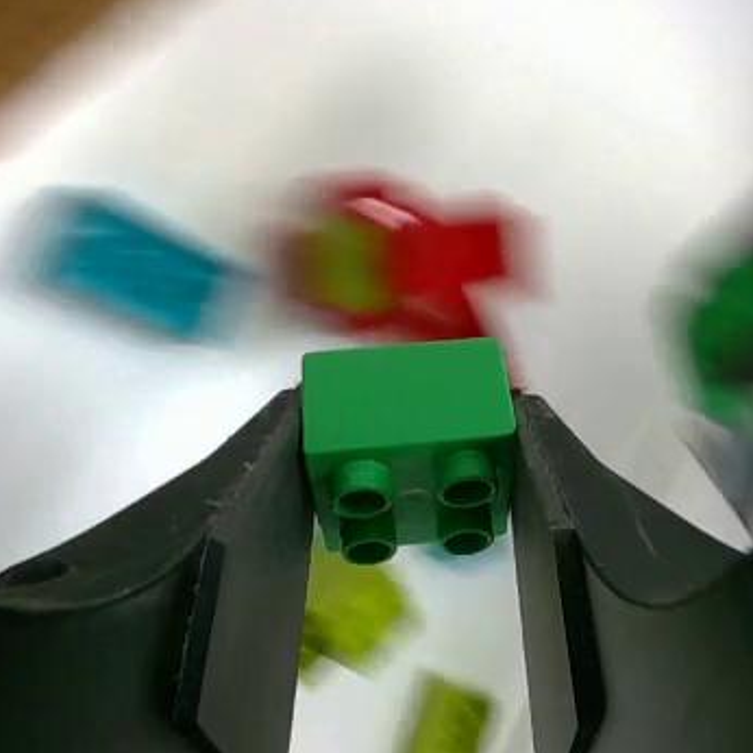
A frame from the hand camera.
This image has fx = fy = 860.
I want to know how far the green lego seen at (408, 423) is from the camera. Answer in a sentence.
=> By my estimate, the green lego seen at (408, 423) is 125 millimeters from the camera.
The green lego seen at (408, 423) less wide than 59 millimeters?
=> yes
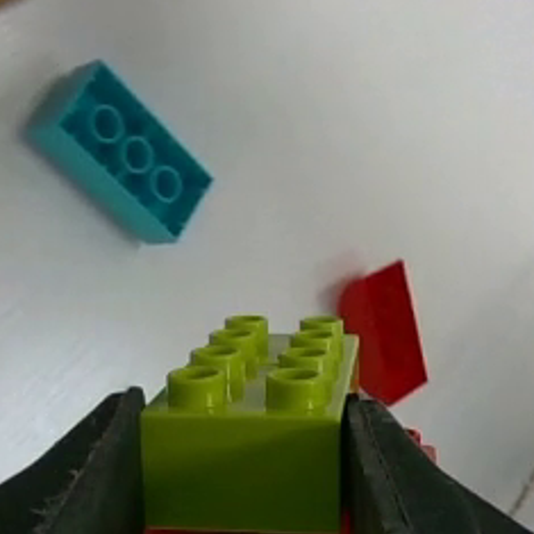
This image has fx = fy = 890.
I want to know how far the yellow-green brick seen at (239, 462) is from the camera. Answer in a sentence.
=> By my estimate, the yellow-green brick seen at (239, 462) is 135 millimeters from the camera.
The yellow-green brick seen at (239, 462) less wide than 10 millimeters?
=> no
